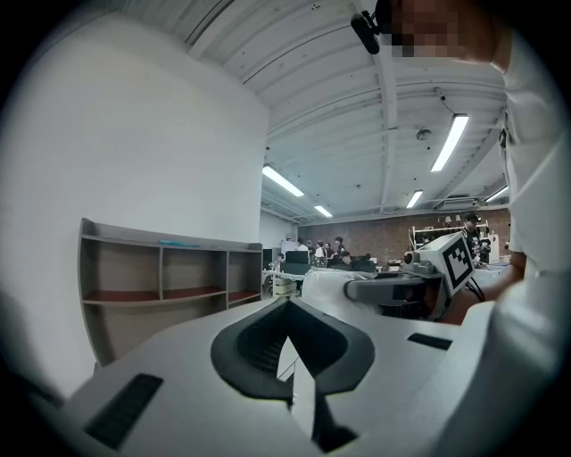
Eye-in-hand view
**depth from camera for the spot at (302,172)
(in feet) Just the number.**
9.3

**Taking 5 ft as the threshold, is the spot at (266,149) beyond it from the camera? Return a boolean.**
True

**Quick one: the spot at (374,205) nearer the lens than the spot at (241,120)? Return a boolean.**
False

**Pick the farther one: the spot at (275,179) or the spot at (364,181).**
spot at (364,181)

**How far is the spot at (167,176) from me, looking through this camera? (in feet) Just the number.**
1.7

**Tell me the distance between the spot at (266,149) and the spot at (167,176). (in feet) Just the number.**
6.3

**Distance of the spot at (302,172) relative to the spot at (275,179)? (in feet) Just the number.**
3.0

